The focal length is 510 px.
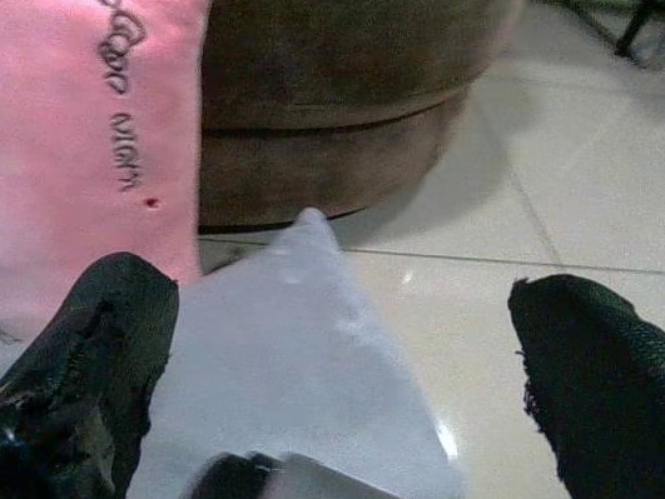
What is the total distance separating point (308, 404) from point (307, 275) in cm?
10.8

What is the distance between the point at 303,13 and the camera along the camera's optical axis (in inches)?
15.47

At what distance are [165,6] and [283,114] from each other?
0.564 ft

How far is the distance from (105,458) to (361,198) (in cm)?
55.8

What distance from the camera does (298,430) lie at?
0.323 meters

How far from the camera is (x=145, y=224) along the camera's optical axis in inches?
14.44

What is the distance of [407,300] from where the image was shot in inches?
23.57

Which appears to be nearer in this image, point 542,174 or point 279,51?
point 279,51

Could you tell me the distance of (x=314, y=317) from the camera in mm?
377

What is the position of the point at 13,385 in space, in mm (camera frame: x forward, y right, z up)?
(59, -38, -16)

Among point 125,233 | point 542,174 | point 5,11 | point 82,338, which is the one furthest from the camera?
point 542,174

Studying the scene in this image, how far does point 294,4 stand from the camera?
386 millimetres

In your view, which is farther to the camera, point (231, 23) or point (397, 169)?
point (397, 169)

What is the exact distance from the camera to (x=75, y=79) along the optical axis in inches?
11.53

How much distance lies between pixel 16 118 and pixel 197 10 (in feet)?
0.424

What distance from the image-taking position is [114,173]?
33.0 centimetres

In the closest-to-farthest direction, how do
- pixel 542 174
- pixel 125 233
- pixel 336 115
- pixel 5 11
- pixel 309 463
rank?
pixel 309 463 < pixel 5 11 < pixel 125 233 < pixel 336 115 < pixel 542 174

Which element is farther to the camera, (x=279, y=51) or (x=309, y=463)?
(x=279, y=51)

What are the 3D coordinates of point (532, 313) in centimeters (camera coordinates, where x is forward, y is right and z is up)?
(10.0, 3.8, -1.2)

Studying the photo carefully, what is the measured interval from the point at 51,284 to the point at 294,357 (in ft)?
0.602

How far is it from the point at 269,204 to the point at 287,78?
0.531 feet

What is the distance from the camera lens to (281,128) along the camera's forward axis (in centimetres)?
47.3

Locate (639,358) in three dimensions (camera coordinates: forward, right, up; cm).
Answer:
(7.2, 4.1, -1.5)
